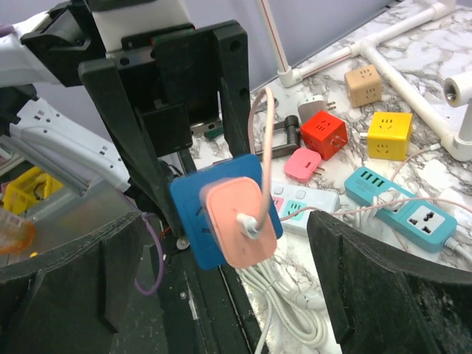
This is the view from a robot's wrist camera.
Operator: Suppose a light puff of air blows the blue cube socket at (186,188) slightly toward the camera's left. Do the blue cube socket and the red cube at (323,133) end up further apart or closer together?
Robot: further apart
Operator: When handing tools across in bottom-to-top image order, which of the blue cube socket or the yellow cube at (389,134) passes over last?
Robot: the yellow cube
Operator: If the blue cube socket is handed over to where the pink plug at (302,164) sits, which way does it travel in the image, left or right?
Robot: right
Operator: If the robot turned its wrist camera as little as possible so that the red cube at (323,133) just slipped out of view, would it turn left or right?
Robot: left
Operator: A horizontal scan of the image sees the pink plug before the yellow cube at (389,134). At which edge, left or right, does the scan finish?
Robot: right
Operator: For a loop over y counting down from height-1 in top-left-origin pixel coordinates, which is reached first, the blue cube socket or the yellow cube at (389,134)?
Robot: the blue cube socket
